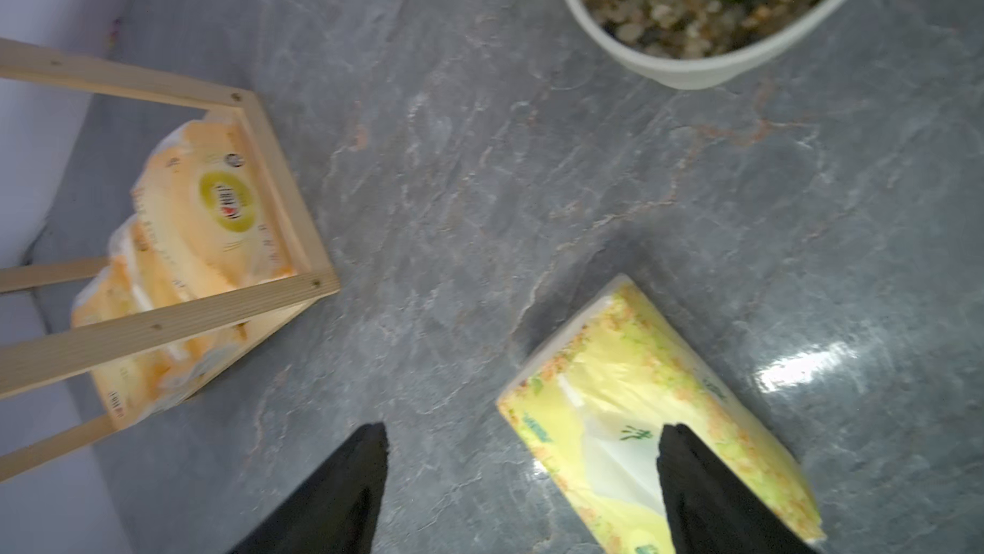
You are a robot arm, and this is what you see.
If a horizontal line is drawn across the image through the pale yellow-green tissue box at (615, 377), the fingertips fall below it.
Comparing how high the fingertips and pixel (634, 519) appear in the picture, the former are higher.
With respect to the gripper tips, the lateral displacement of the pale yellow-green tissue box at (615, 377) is 4 centimetres to the right.
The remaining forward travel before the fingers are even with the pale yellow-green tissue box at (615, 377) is 6 centimetres.
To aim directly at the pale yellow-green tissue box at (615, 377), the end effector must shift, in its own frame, down.
